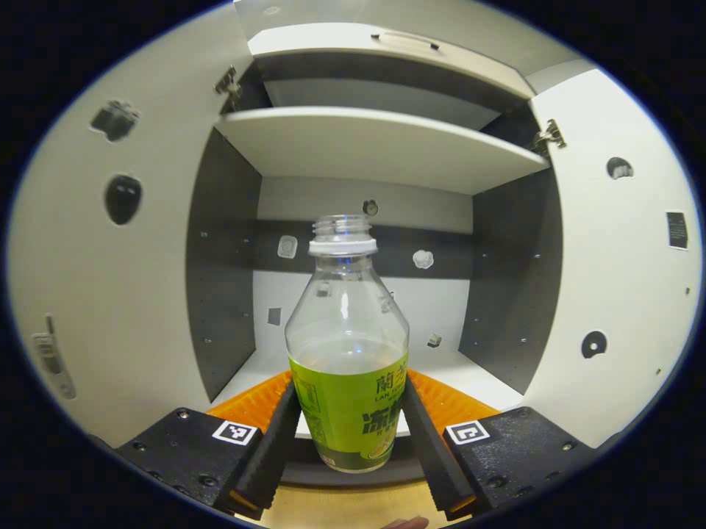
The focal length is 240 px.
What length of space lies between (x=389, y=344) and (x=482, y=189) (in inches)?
19.91

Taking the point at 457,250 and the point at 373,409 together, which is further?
the point at 457,250

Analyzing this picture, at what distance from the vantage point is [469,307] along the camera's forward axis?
49.9 centimetres

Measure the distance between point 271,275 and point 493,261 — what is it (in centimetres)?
45.9

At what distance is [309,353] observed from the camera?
0.321ft

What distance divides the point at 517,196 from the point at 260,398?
1.606ft

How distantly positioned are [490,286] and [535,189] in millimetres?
240

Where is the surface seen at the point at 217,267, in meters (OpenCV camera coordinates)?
(-0.192, 0.003, 0.294)

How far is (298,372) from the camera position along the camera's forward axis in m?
0.101

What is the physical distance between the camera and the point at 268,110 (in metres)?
0.216

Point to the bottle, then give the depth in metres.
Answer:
(347, 353), 0.095 metres

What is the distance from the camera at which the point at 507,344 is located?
337 mm

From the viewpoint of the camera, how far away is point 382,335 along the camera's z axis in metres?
0.102

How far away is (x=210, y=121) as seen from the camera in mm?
179

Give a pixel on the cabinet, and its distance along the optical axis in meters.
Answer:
(368, 147), 0.314 meters

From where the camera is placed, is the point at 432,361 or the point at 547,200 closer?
the point at 547,200

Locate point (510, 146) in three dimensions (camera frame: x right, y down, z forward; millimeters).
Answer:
(231, -199, 247)

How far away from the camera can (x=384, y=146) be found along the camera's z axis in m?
0.306

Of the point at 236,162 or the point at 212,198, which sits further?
the point at 236,162
